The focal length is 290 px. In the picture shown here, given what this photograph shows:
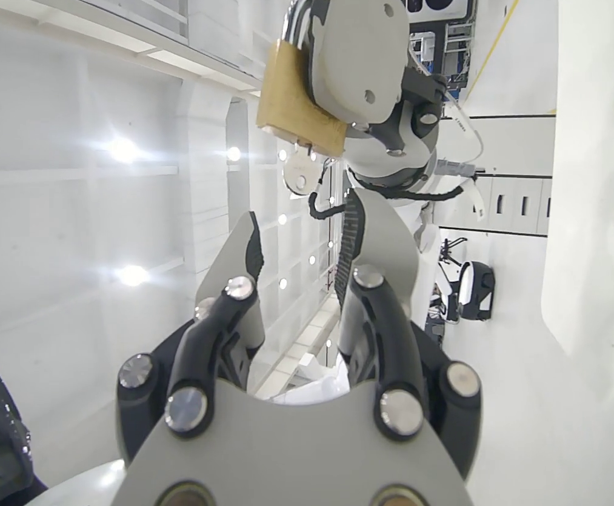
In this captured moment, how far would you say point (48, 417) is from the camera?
2894 millimetres

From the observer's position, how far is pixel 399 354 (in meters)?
0.09

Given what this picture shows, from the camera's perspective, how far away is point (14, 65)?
2080mm

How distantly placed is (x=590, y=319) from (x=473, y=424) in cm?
39.5

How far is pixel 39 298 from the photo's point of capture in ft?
8.85

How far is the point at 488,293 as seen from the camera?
330.4cm

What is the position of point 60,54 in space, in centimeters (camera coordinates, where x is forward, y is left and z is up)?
(238.2, 250.8, 200.0)

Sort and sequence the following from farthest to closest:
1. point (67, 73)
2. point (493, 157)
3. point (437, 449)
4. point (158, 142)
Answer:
point (158, 142) > point (67, 73) > point (493, 157) > point (437, 449)

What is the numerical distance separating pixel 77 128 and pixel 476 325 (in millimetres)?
5143

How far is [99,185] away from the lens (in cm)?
296.4

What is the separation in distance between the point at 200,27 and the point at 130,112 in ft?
5.03

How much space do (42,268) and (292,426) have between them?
371.5 cm

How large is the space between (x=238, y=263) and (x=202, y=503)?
0.08 metres

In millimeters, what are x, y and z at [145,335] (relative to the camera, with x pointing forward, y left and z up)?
(4021, 2250, -1162)

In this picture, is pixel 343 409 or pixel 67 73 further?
pixel 67 73

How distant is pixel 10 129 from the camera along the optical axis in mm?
2159

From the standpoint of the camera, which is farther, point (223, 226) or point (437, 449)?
point (223, 226)

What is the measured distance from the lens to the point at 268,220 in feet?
18.68

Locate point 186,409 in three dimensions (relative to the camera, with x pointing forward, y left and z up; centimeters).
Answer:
(7.0, 2.8, -3.7)

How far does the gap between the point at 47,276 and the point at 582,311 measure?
3.81 meters

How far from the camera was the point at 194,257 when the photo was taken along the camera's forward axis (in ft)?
13.71

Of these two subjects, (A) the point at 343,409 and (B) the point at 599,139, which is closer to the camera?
(A) the point at 343,409

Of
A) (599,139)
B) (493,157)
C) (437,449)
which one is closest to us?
(437,449)
